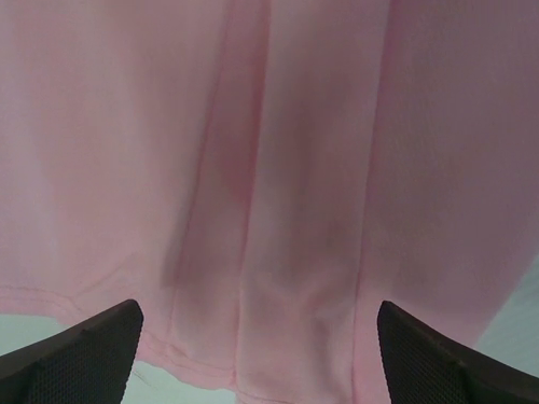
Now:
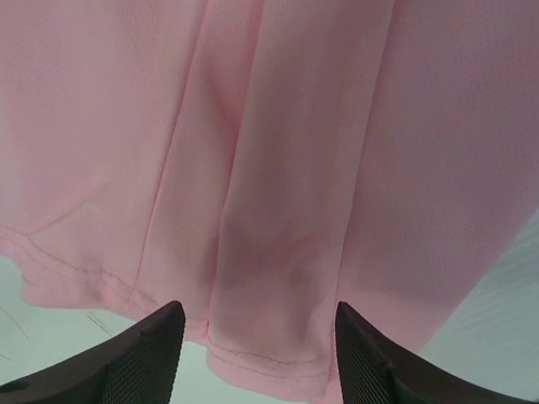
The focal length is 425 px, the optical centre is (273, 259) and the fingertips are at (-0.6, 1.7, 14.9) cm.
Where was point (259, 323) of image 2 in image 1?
[282, 370]
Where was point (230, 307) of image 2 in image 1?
[254, 357]
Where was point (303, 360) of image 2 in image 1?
out of view
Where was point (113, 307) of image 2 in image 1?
[149, 360]
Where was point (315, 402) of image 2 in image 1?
out of view
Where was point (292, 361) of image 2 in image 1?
out of view
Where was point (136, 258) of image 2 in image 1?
[166, 315]
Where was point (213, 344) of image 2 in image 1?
[241, 391]
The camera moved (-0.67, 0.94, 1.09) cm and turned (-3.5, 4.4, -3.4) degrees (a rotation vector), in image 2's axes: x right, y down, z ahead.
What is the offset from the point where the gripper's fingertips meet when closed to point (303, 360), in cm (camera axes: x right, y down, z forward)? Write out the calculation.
Match in image 1: out of view, so can't triangulate
Depth by eye ≈ 18.5 cm
Right of the camera = (x − centre x) × depth ÷ focal length = (303 − 273) × 18.5 ÷ 425 = 1.3 cm
Down from the camera = (y − centre y) × depth ÷ focal length = (360 − 259) × 18.5 ÷ 425 = 4.4 cm
From the fingertips = (right, down, depth) − fingertips = (1.3, 4.4, 18.5) − (-0.6, 1.7, 14.9) = (1.9, 2.7, 3.6) cm
Between the fingers? no
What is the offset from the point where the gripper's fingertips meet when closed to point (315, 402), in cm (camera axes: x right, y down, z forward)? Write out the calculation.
Match in image 1: out of view, so can't triangulate
Depth by eye ≈ 20.2 cm
Right of the camera = (x − centre x) × depth ÷ focal length = (315 − 273) × 20.2 ÷ 425 = 2.0 cm
Down from the camera = (y − centre y) × depth ÷ focal length = (402 − 259) × 20.2 ÷ 425 = 6.8 cm
From the fingertips = (right, down, depth) − fingertips = (2.0, 6.8, 20.2) − (-0.6, 1.7, 14.9) = (2.6, 5.1, 5.3) cm
Between the fingers? no
